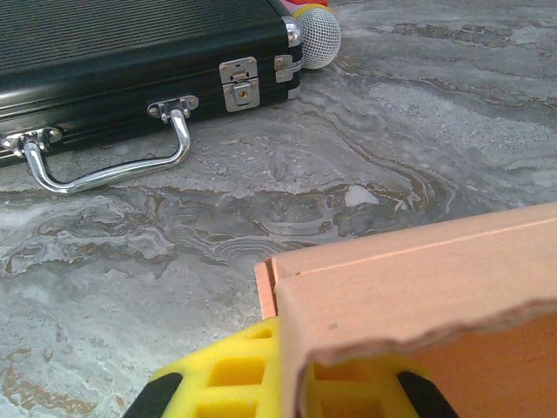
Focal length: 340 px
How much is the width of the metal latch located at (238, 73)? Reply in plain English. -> The metal latch located at (238, 73): about 26 millimeters.
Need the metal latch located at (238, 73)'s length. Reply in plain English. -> Best guess, 38 millimeters.
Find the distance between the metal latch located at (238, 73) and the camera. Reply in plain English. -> Somewhere near 241 millimeters.
